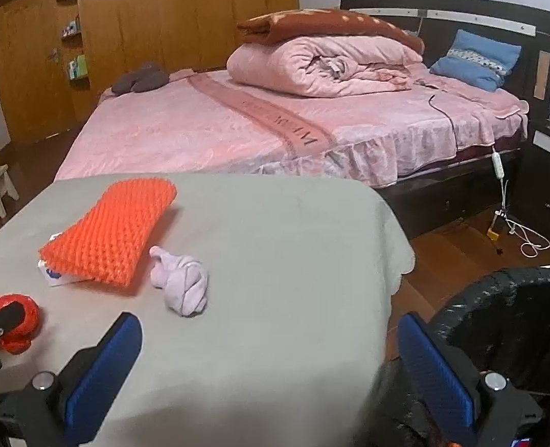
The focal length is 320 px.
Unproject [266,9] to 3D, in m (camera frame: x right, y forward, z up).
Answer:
(-0.085, 2.772, 2.270)

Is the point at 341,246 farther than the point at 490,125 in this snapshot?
No

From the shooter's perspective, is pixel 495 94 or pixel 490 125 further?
pixel 495 94

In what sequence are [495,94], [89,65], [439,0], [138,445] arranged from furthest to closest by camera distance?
[89,65] > [439,0] > [495,94] > [138,445]

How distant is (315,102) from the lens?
0.985 m

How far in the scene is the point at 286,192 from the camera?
39.1 cm

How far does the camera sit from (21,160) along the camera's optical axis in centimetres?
242.5

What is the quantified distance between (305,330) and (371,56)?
1150mm

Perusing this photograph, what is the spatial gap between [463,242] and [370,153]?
58.3cm

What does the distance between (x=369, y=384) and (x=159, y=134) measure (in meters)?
0.824

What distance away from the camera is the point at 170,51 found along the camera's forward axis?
265.2cm

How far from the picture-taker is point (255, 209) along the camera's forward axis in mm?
365

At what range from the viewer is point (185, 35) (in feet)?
8.587

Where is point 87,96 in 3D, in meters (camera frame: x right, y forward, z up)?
(-1.941, 2.637, 1.334)

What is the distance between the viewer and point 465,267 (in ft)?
3.104

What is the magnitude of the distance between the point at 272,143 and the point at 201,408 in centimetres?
64.0

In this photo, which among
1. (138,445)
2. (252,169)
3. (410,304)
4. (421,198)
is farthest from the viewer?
(421,198)

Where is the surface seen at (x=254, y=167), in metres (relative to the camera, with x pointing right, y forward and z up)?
(-0.046, 0.717, 0.130)

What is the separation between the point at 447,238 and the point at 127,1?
10.488ft

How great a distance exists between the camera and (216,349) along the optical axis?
0.216 meters

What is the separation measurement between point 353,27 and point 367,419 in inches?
46.99

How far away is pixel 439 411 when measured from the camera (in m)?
0.071
